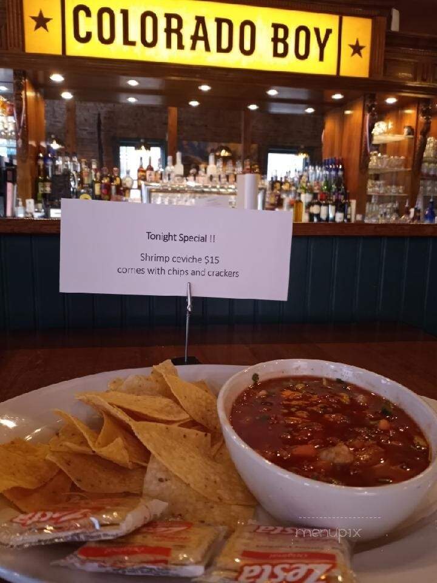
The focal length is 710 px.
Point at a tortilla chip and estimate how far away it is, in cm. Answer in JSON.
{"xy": [194, 464], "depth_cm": 42.7}
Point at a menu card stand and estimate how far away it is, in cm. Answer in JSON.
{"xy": [187, 333], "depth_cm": 57.2}
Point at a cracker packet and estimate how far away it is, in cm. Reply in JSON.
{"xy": [152, 550], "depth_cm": 35.7}
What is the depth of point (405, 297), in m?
0.822
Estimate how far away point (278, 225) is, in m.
0.543
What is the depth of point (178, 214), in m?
0.533
